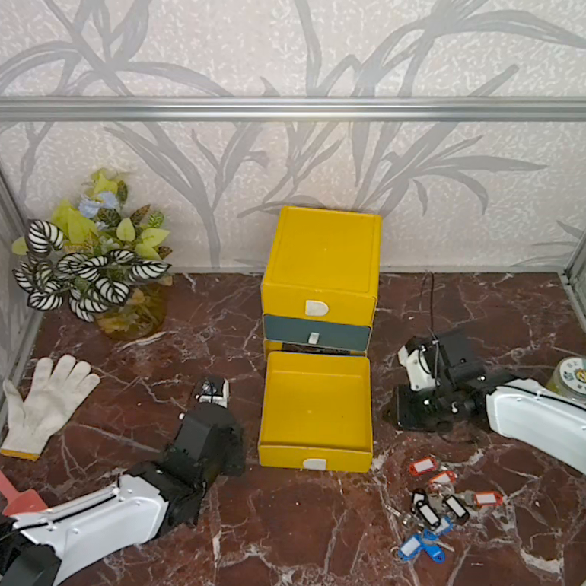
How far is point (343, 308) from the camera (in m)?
0.906
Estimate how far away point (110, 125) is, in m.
1.006
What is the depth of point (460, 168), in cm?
108.5
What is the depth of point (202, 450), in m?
0.686
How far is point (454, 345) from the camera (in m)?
0.757
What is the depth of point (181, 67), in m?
0.926
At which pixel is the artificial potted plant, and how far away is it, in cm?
(102, 258), 87.9 cm
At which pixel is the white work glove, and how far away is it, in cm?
(58, 387), 103.6 cm
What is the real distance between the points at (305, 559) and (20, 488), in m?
0.465
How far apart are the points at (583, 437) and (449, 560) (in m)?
0.393
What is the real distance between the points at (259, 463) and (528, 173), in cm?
75.6
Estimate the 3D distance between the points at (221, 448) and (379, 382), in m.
0.431
